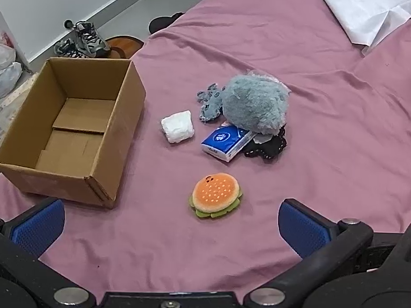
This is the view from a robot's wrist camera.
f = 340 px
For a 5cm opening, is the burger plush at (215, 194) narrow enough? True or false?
false
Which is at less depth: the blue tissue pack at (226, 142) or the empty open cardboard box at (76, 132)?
Of the empty open cardboard box at (76, 132) and the blue tissue pack at (226, 142), the one nearer the lens is the blue tissue pack.
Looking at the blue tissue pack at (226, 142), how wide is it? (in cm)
The real-world width of the blue tissue pack at (226, 142) is close to 5.0cm.
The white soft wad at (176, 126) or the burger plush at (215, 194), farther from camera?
Given the white soft wad at (176, 126) and the burger plush at (215, 194), the farther one from the lens is the white soft wad.
